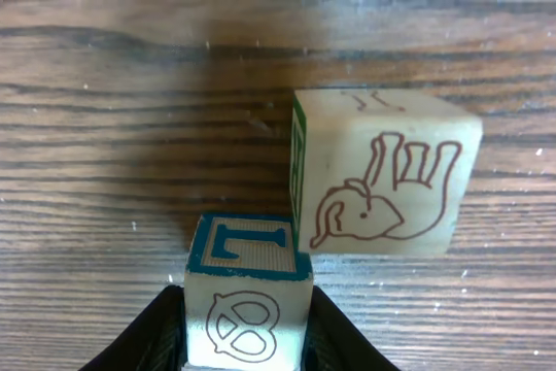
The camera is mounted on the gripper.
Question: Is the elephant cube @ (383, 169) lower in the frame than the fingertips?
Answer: no

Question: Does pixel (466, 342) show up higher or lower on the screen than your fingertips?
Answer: lower

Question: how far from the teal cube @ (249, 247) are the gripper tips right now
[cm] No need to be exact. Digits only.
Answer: 2

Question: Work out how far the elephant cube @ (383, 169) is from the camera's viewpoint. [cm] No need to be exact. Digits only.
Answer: 6

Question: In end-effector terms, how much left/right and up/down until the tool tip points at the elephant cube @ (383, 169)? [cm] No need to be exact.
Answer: 3 right / 5 up

